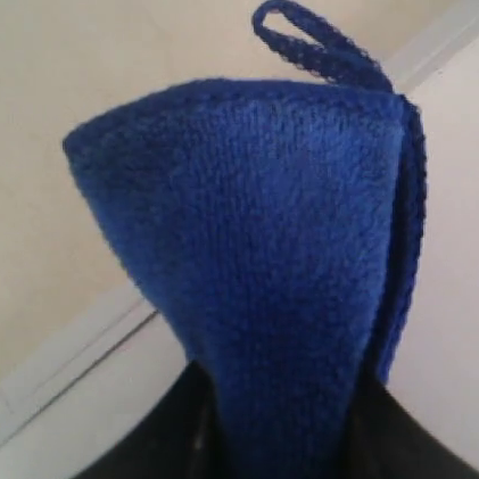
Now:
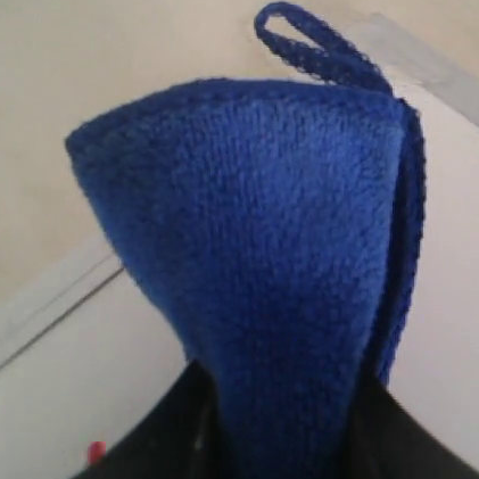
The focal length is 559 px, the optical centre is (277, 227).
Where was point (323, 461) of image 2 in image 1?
on the gripper
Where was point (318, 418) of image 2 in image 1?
on the gripper
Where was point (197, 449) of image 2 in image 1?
on the gripper
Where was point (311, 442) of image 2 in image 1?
on the gripper
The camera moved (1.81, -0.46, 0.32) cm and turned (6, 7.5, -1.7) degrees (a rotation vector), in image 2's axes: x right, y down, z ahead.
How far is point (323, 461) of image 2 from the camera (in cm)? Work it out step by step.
In image 1: it moves with the camera, so can't triangulate
Estimated depth ≈ 7.3 cm
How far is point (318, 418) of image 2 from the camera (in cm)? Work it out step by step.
In image 1: it moves with the camera, so can't triangulate
Estimated depth ≈ 8.2 cm
